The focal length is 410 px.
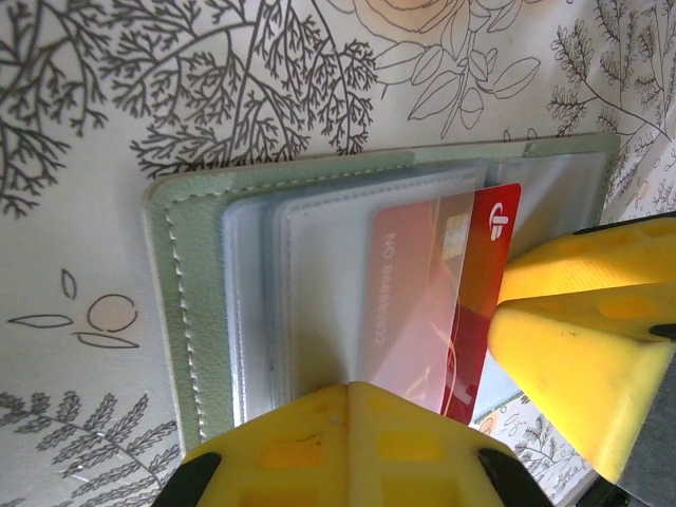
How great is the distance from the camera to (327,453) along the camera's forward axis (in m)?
0.064

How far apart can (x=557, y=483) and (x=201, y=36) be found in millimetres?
338

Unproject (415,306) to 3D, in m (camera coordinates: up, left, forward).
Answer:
(-0.013, -0.018, 0.101)

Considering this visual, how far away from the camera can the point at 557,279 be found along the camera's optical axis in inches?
4.78

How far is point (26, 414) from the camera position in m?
0.066

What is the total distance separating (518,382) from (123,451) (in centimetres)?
9.1

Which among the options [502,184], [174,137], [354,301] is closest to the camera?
[174,137]

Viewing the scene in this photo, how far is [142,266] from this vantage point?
0.069m

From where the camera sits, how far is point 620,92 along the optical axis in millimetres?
146

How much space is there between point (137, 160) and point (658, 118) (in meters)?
0.205

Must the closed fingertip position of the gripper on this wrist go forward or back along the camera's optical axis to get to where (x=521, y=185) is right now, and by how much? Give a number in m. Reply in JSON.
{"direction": "forward", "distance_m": 0.027}

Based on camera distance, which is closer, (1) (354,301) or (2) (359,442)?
(2) (359,442)

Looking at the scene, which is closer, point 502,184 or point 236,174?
point 236,174

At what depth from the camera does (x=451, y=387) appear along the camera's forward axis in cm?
12.6

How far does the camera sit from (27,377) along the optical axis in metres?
0.065

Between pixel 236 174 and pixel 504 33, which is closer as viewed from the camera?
pixel 236 174

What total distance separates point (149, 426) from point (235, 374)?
19mm

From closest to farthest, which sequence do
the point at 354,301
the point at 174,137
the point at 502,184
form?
the point at 174,137 → the point at 354,301 → the point at 502,184

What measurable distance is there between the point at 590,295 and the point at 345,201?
65mm

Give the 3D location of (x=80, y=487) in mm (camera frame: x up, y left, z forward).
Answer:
(-44, 49, 76)

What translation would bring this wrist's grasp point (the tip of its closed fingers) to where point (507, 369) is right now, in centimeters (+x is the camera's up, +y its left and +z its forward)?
(0.5, -4.1, 1.2)

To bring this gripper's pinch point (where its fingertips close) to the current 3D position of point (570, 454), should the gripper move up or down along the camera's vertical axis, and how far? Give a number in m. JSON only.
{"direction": "down", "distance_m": 0.103}

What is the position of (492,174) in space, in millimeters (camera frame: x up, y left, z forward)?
(21, -41, 111)

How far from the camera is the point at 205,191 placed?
69 millimetres

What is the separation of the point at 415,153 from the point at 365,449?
0.212 ft

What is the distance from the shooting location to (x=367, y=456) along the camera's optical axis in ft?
0.204

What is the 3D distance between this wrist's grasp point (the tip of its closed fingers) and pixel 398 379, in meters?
0.019
